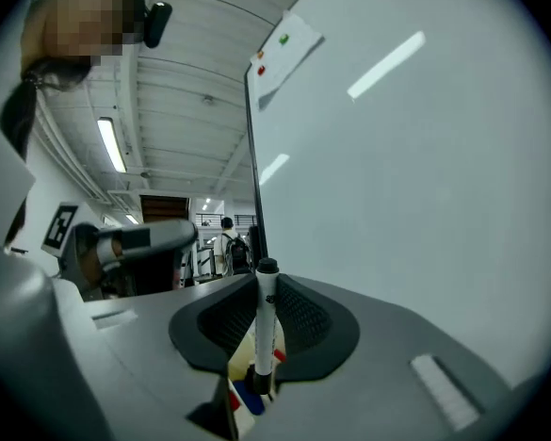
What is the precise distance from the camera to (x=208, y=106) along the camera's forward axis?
1308mm

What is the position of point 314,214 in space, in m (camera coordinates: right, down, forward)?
(0.042, -0.006, 0.153)

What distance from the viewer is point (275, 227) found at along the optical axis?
8.37 inches

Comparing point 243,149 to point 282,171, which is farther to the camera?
point 243,149

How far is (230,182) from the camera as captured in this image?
311.8 cm

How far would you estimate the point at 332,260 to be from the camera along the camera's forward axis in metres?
0.132

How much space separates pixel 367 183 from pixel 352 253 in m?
0.060

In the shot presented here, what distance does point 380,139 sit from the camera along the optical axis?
0.294 feet

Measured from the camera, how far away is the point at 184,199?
3.153 meters

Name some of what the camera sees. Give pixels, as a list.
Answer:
- white marker [266, 334]

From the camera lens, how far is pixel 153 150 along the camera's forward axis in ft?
5.484

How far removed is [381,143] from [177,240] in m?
0.210

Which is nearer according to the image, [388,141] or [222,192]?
[388,141]

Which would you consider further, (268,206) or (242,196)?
(242,196)

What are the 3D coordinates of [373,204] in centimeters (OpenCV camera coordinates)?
(7.8, -1.2, 10.0)

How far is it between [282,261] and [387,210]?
0.147 m

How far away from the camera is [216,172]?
2.706 meters

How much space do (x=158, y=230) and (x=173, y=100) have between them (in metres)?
1.954
